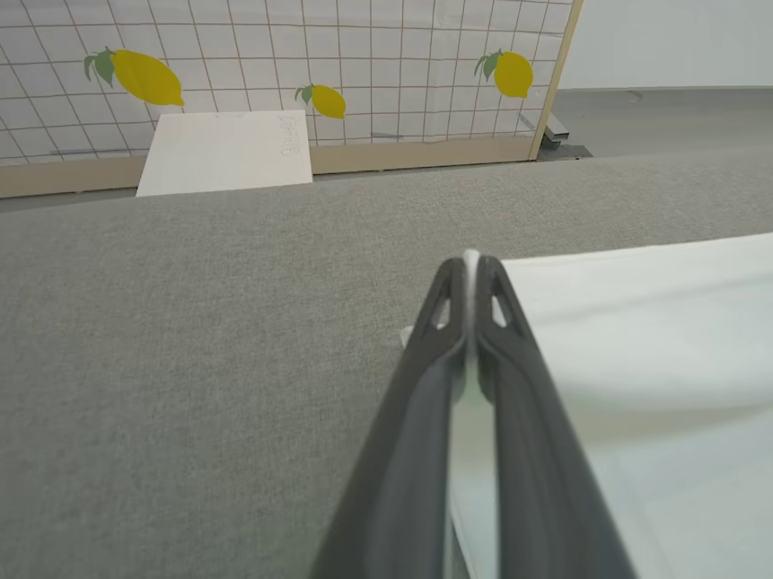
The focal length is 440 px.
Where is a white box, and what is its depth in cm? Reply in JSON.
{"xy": [228, 150], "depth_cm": 65.8}
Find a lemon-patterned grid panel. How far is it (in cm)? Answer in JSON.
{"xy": [241, 21], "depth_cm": 63.0}
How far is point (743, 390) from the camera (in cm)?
20.1
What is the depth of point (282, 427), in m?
0.185
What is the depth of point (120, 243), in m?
0.253
